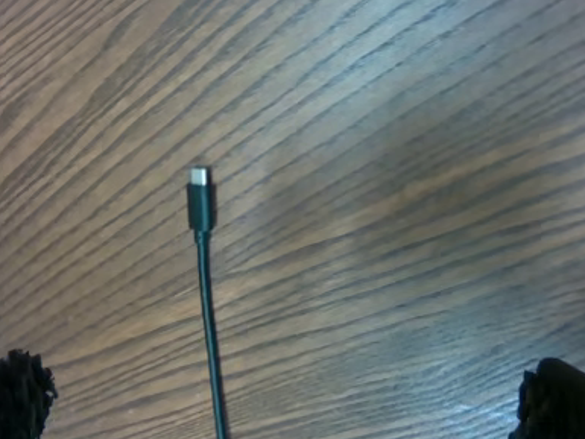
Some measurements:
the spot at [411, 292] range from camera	0.202 m.
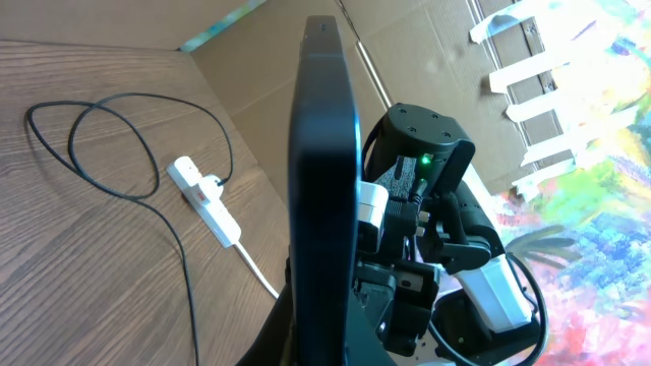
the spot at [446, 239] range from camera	0.276 m.
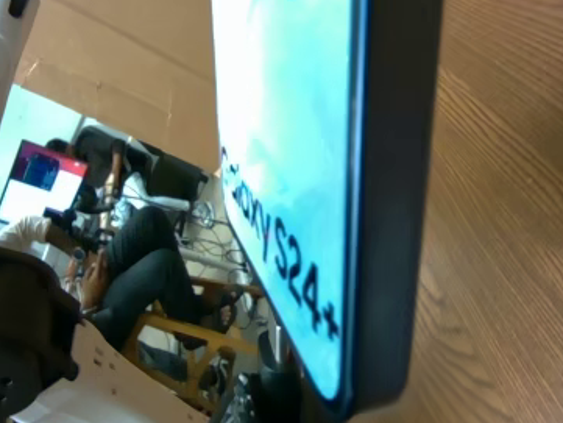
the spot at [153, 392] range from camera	0.393 m.
